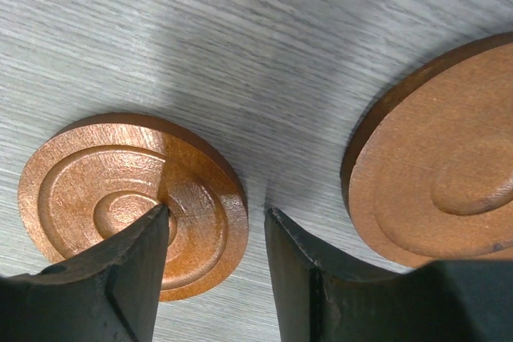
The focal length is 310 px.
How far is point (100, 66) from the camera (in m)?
0.118
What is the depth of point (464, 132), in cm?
11.8
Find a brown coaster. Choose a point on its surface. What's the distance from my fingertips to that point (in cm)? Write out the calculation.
Where the fingertips would meet: pixel (215, 212), depth ≈ 14.9 cm
Brown coaster: pixel (122, 163), depth ≈ 13.1 cm
Ahead = object depth − fingertip depth = 13.1 − 14.9 = -1.8 cm
Right of the fingertips ≈ -4.0 cm
Down from the fingertips ≈ -2.3 cm
Total distance = √(ahead² + right² + down²) = √((-1.8)² + (-4.0)² + (-2.3)²) = 5.0 cm
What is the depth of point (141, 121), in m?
0.124
